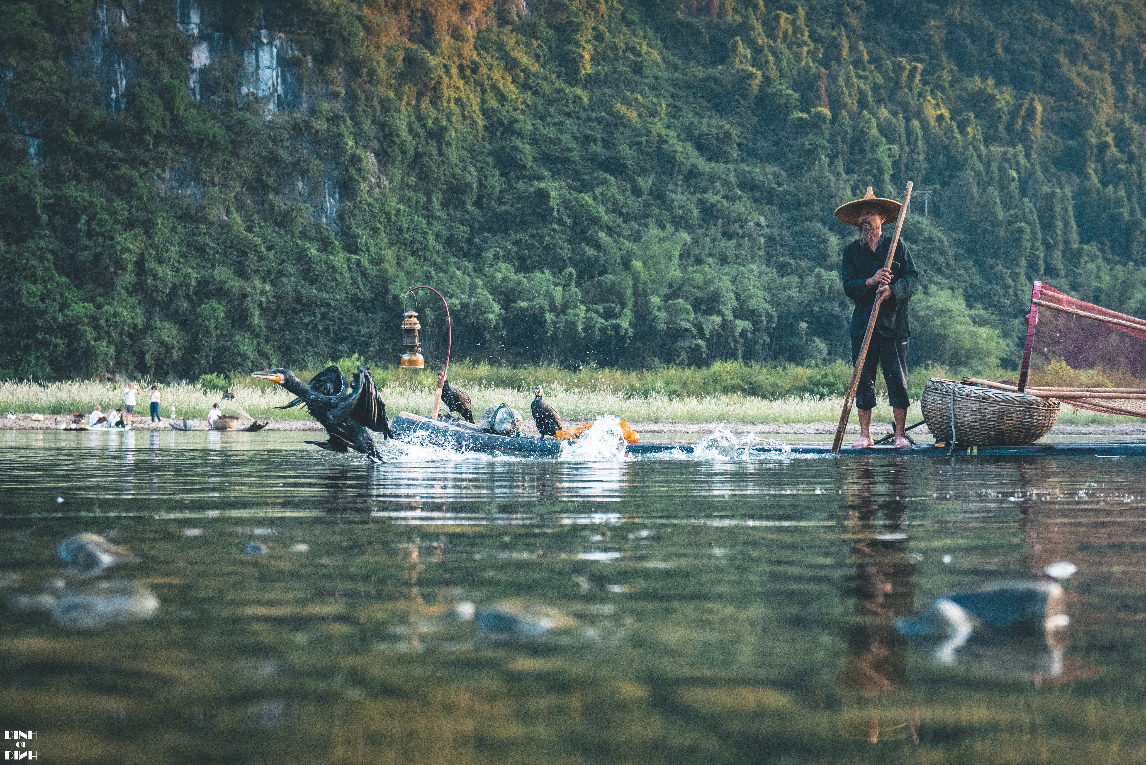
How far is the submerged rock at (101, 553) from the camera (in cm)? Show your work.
Edges: (56, 551), (135, 560)
Real span ≈ 22.9 cm
Apparent span = sqrt((135 - 56)^2 + (560 - 551)^2) = 80 px
Focal length ≈ 1040 px
Distance = focal length * real span / apparent span = 1040 * 22.9 / 80 = 297.7 cm
